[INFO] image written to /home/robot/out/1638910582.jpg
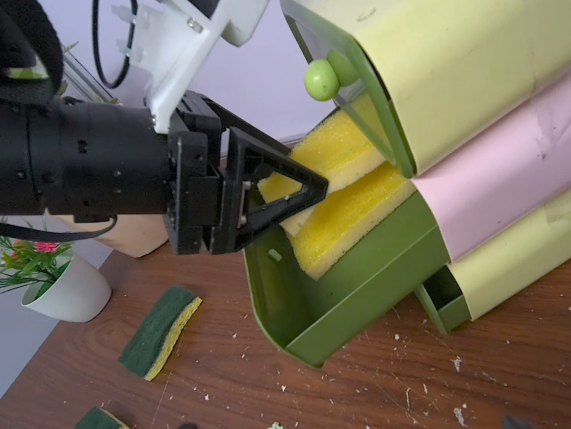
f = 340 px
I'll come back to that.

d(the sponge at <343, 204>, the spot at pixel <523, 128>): 14.0 centimeters
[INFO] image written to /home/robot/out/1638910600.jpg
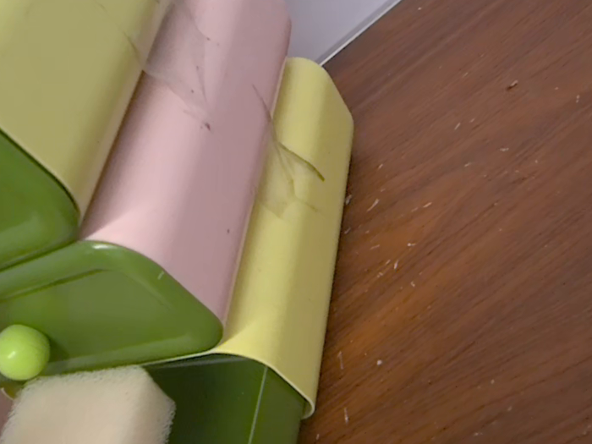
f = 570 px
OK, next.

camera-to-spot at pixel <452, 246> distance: 31.9 centimeters
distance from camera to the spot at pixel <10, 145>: 17.4 centimeters
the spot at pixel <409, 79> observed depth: 43.7 centimeters
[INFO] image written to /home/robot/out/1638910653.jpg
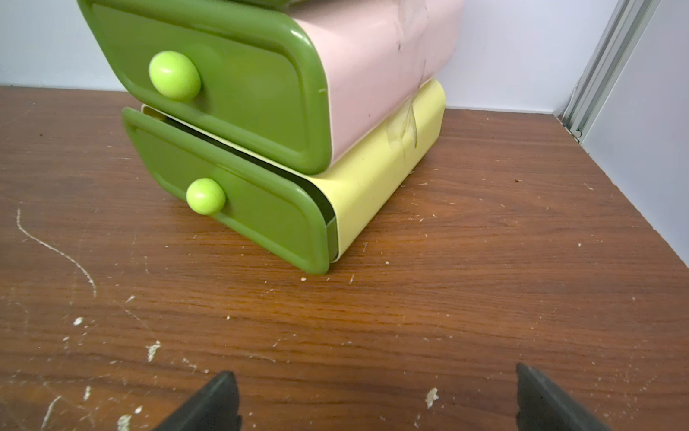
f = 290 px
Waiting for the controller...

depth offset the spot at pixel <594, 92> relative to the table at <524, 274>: 18.0 centimeters
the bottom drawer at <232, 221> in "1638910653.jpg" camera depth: 23.6 centimeters
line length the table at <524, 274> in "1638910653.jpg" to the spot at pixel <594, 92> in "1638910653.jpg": 36.0 centimeters
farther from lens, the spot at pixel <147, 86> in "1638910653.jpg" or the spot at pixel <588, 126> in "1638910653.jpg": the spot at pixel <588, 126> in "1638910653.jpg"
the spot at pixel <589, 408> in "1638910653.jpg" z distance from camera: 15.7 centimeters
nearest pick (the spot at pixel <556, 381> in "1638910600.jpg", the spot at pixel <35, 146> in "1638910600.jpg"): the spot at pixel <35, 146> in "1638910600.jpg"
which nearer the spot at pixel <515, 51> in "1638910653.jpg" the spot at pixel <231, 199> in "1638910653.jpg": the spot at pixel <231, 199> in "1638910653.jpg"
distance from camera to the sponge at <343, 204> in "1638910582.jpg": 28.4 centimeters
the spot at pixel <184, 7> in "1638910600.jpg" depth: 27.1 centimeters
